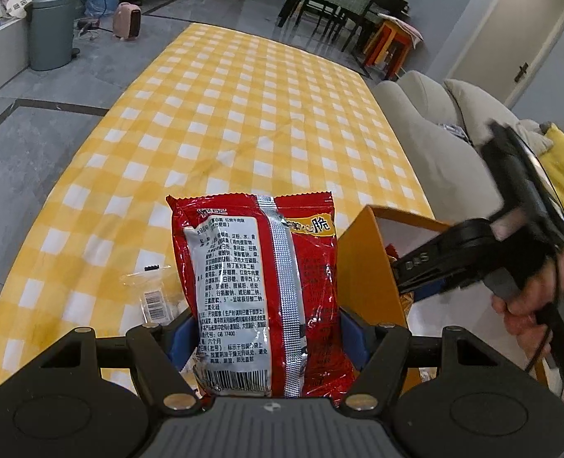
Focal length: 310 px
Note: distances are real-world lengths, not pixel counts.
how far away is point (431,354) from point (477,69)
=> 297.8cm.
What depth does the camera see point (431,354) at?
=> 8.5cm.
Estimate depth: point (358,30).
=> 317.7cm.
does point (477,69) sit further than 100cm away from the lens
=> Yes.
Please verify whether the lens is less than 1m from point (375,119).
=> Yes.
